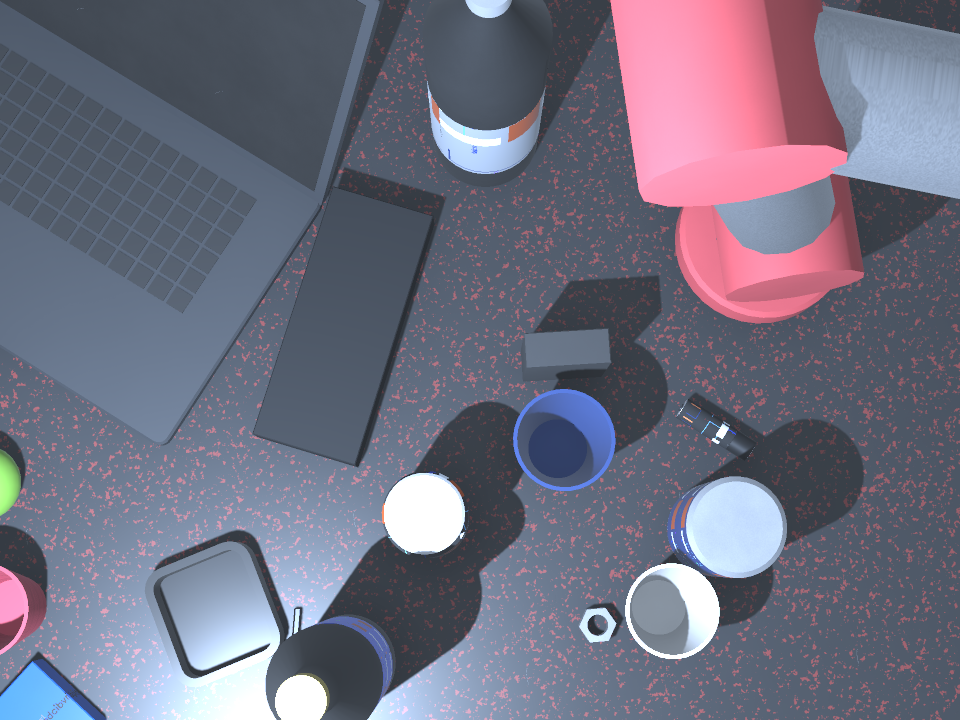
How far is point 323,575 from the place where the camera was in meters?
1.116

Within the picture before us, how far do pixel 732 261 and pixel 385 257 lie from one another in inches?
10.95

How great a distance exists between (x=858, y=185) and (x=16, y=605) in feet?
2.521

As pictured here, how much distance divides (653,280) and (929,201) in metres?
0.241

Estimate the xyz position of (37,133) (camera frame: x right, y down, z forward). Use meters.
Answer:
(-0.367, -0.188, 1.154)

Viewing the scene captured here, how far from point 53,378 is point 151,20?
11.69 inches

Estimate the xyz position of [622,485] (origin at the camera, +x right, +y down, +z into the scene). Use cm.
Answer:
(11.6, 10.2, 112.7)

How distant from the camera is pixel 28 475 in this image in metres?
1.127

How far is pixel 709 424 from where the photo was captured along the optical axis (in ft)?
3.662

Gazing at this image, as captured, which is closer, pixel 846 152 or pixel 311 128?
pixel 846 152

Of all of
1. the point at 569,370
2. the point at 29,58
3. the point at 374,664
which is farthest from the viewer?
the point at 29,58

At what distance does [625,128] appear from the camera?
1.170m

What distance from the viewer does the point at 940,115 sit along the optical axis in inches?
26.63

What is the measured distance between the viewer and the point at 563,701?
110.3 centimetres

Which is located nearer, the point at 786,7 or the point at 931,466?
the point at 786,7

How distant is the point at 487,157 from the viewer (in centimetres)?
107.6

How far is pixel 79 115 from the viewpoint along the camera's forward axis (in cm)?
115.7
